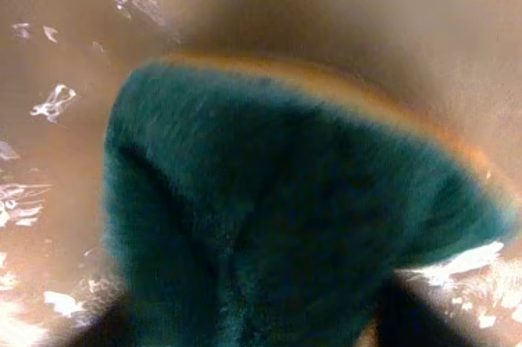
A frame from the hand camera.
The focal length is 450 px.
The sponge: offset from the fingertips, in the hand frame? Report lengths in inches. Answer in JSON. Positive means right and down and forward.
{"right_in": 0.2, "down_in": -0.7, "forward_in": 0.1}
